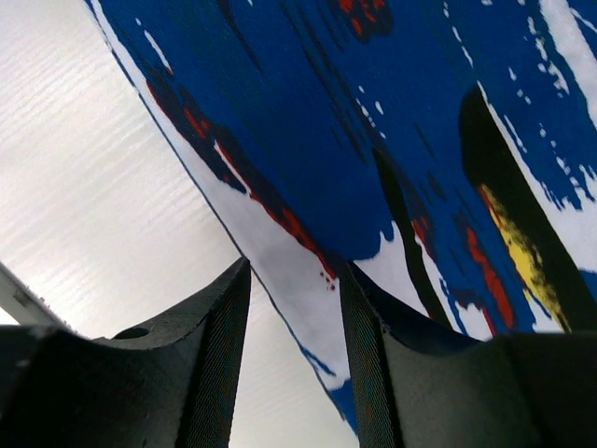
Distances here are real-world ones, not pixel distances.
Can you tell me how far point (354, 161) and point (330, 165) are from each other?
0.43 inches

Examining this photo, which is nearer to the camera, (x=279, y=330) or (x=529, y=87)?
(x=529, y=87)

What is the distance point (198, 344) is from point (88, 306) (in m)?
0.142

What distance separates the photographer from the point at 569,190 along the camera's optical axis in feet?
0.539

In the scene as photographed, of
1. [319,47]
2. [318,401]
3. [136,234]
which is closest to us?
[319,47]

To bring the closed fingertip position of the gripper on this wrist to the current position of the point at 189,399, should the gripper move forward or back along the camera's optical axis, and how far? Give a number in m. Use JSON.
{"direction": "back", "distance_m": 0.081}

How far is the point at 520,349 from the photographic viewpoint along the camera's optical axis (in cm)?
3.4

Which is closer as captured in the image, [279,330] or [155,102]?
[155,102]

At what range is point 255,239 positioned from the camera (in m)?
0.169

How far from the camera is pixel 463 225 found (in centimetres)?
17.0

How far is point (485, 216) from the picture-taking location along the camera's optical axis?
16.9 centimetres

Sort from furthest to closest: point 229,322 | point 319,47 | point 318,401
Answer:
point 318,401, point 319,47, point 229,322

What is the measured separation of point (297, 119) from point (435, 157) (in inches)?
2.47

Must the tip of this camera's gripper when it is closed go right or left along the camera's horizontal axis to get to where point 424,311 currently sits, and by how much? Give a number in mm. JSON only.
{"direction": "right", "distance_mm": 65}

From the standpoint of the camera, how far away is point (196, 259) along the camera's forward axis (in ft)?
0.591

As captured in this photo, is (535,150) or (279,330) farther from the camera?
(279,330)

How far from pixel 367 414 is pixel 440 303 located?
10.9 cm

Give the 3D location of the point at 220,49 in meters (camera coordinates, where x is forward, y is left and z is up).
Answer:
(0.145, 0.032, 0.069)

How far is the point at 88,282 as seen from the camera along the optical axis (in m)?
0.181

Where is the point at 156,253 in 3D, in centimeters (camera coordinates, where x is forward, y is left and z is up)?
(17.9, 7.1, -1.5)

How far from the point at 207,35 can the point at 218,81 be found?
1.7cm

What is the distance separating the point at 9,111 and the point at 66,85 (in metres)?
0.028

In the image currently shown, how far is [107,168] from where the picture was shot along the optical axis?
6.51 inches

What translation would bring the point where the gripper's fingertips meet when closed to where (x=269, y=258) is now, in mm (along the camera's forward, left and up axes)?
(23, 12, 2)

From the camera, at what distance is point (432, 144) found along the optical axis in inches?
6.25

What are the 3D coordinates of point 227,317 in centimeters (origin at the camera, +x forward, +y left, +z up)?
(10.0, 2.0, -2.6)

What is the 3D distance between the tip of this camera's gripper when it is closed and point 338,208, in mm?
36
